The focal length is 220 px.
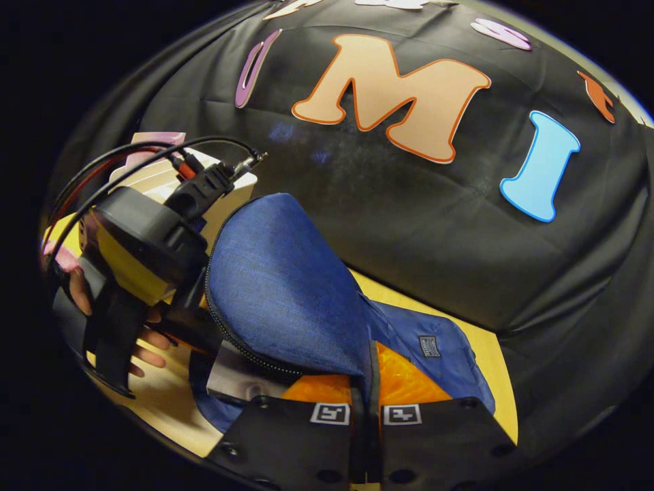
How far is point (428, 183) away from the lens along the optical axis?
1.243ft

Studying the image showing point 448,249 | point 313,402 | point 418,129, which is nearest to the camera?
point 313,402

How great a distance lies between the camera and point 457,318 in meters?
0.445

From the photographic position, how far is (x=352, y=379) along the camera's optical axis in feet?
0.290

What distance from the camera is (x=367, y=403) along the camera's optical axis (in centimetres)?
6.9

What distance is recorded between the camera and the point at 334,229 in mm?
498

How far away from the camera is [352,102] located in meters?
0.357

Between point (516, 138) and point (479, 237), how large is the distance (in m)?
0.260

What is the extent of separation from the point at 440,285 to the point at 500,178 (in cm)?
29.9

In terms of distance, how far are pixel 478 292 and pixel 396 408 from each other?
474 millimetres

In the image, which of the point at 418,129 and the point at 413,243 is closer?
the point at 418,129

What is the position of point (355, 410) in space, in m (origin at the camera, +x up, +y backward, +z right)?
(-0.076, -0.064, 0.007)

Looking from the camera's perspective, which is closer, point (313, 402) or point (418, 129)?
point (313, 402)

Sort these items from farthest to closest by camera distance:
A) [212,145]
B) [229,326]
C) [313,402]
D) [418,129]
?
[212,145], [418,129], [229,326], [313,402]

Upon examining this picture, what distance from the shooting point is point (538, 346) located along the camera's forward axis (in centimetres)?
36.3

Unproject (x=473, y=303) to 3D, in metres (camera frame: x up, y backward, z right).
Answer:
(-0.159, -0.416, 0.343)

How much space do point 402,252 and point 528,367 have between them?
0.707 metres

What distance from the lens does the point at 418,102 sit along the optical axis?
0.305 meters

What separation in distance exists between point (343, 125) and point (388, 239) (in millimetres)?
297

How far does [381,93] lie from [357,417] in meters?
0.498

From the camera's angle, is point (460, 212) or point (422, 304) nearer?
point (460, 212)

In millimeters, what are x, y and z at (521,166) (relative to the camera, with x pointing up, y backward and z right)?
(189, -277, 374)

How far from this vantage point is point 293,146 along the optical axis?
18.14 inches
